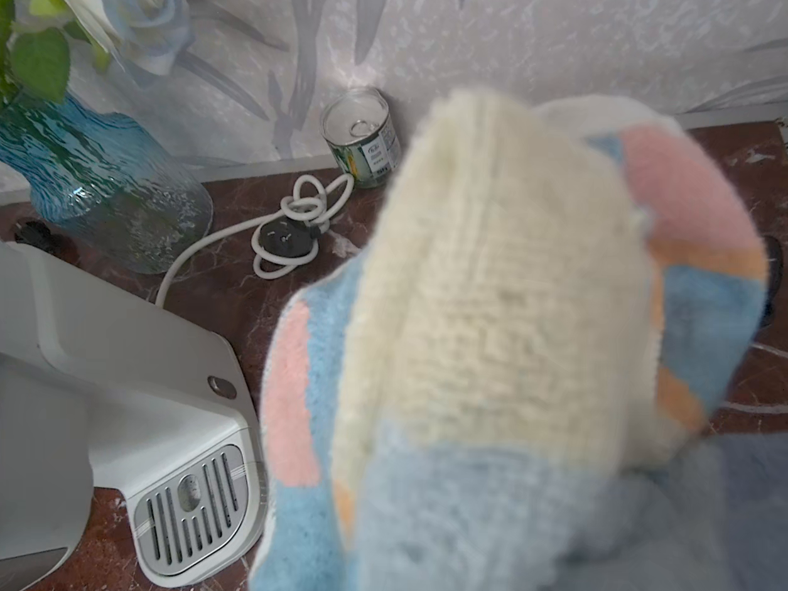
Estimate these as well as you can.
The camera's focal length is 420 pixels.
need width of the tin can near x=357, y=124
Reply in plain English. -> To fit around the tin can near x=357, y=124, the fingers should spread 0.067 meters.
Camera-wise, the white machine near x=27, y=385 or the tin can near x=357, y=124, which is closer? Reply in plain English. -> Weighing the white machine near x=27, y=385 against the tin can near x=357, y=124 for camera distance, the nearer is the white machine.
